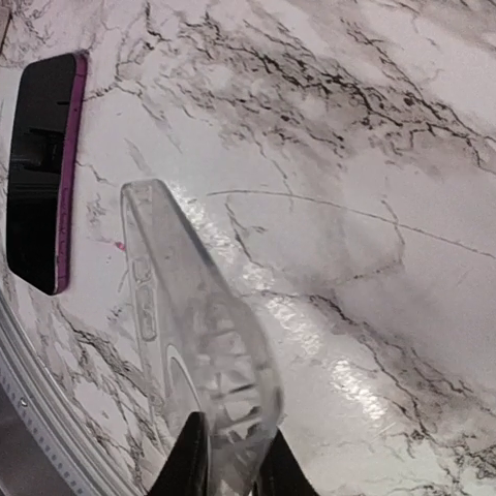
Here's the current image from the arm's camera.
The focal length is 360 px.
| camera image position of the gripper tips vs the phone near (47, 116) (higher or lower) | lower |
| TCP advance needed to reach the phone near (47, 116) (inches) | 5.4 |
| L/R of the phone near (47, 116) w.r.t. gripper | left |
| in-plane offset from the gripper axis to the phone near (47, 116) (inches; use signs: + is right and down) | (-4.2, -3.0) |
